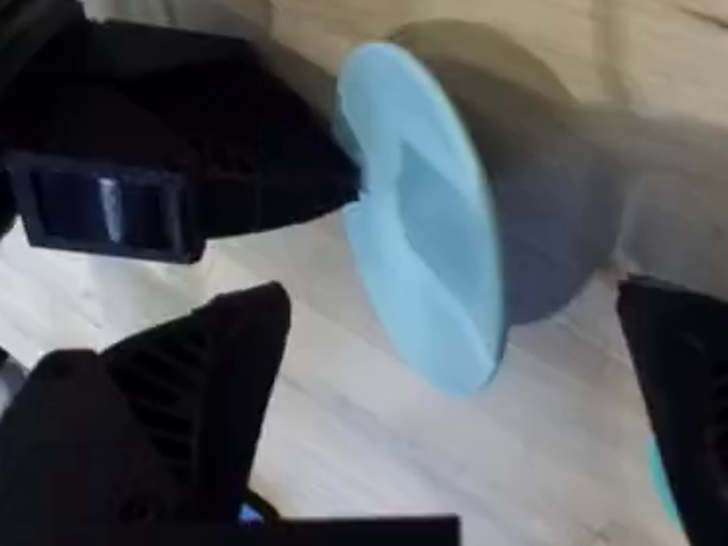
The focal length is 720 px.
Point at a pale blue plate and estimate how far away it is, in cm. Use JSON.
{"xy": [421, 223], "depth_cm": 23.3}
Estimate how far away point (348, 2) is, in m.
0.241
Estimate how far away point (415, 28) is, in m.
0.230
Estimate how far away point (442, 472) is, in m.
0.341
